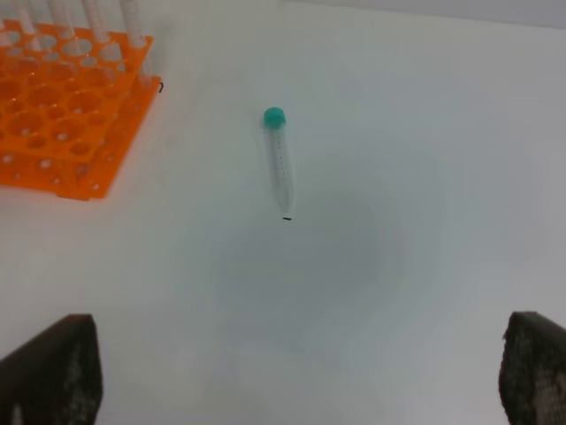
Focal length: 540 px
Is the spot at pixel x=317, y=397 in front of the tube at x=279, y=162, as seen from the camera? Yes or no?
yes
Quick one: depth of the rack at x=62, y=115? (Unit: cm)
The camera is 46.1 cm from the rack at x=62, y=115.
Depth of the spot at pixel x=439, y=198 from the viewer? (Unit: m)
Roughly 0.481 m from the viewpoint.
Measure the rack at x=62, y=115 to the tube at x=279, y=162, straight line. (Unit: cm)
Roughly 19.2 cm.
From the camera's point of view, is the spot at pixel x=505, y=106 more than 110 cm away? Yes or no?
no
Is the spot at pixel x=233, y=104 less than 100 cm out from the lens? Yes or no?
yes
